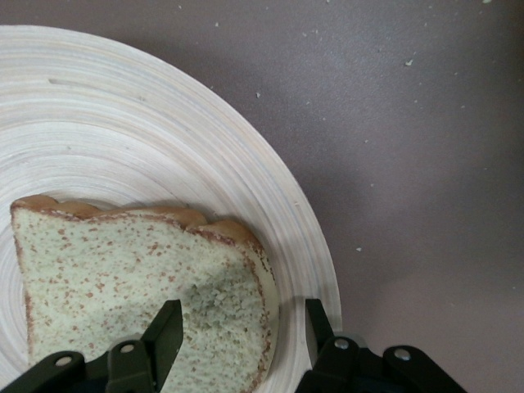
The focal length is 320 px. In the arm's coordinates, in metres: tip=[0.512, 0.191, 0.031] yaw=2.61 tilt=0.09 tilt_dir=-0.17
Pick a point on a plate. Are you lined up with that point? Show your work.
Plate: at (106, 127)
Going straight down, the gripper lands at: (243, 313)
Offset right in the picture ≈ -0.067 m
Offset up in the picture ≈ 0.095 m
Picture right, in the arm's axes = (cos(yaw), sin(yaw)) = (cos(2.61), sin(2.61)) = (-0.862, 0.507)
Picture up, in the arm's axes = (-sin(yaw), cos(yaw)) = (-0.507, -0.862)
Move = offset right · picture right + offset up · picture up = -0.067 · (-0.862, 0.507) + 0.095 · (-0.507, -0.862) = (0.010, -0.116) m
Target = tip + move = (0.512, 0.191) + (0.010, -0.116) = (0.522, 0.075) m
Distance to move = √(0.010² + (-0.116)²) = 0.116 m
Lined up (within 0.02 m)? 0.116 ≥ 0.02, so no
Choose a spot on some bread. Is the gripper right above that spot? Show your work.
Bread: at (101, 270)
Going straight down, the gripper lands at: (243, 313)
Offset right in the picture ≈ -0.072 m
Offset up in the picture ≈ 0.024 m
Picture right, in the arm's axes = (cos(yaw), sin(yaw)) = (cos(2.61), sin(2.61)) = (-0.862, 0.507)
Picture up, in the arm's axes = (-sin(yaw), cos(yaw)) = (-0.507, -0.862)
Move = offset right · picture right + offset up · picture up = -0.072 · (-0.862, 0.507) + 0.024 · (-0.507, -0.862) = (0.050, -0.057) m
Target = tip + move = (0.512, 0.191) + (0.050, -0.057) = (0.562, 0.134) m
Distance to move = √(0.050² + (-0.057)²) = 0.076 m
Lined up (within 0.02 m)? 0.076 ≥ 0.02, so no
